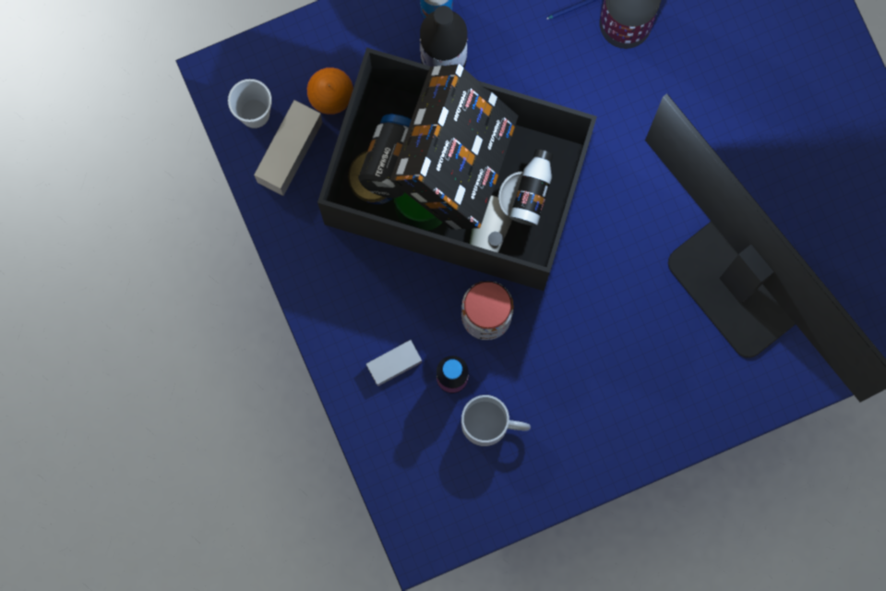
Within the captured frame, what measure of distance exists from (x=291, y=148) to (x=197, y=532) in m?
1.01

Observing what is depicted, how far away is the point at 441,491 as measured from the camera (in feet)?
13.11

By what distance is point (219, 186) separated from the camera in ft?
15.71

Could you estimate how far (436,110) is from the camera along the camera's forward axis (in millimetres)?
3803

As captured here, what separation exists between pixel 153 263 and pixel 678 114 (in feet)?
4.91

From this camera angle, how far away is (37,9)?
15.869 ft

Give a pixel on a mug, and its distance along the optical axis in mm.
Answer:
(487, 420), 4007 mm

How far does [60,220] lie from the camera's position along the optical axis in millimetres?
4782

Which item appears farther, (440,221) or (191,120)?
(191,120)

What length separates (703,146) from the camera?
3.59 m

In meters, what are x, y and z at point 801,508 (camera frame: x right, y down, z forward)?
(0.690, 0.409, 4.707)

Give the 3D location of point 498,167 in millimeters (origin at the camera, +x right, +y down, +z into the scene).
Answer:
(89, -203, 3889)

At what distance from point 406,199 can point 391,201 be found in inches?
0.99

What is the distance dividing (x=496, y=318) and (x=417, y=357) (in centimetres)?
17.6

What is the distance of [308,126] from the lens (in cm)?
400.2

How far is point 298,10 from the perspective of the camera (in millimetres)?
4101

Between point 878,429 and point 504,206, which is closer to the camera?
point 504,206

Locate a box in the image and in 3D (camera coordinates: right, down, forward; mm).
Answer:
(454,147), at (18, -231, 3812)
